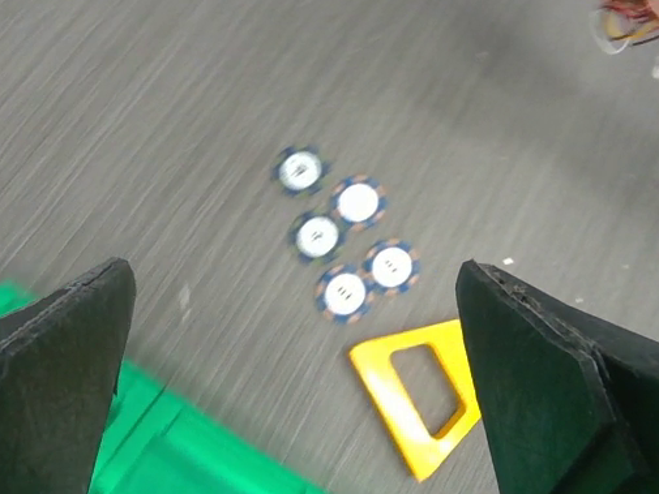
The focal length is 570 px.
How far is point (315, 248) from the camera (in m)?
0.409
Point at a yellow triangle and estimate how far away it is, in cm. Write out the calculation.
Position in the image: (423, 446)
Edges: (401, 333), (459, 441)
Span in the image = √((459 - 401)² + (441 - 333)²) = 123 px
Physical span ≈ 8.0 cm
Distance = focal length · physical span / span in the image = 570 · 8.0 / 123 = 37.1 cm
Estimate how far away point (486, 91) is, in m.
0.463
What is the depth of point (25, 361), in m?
0.089
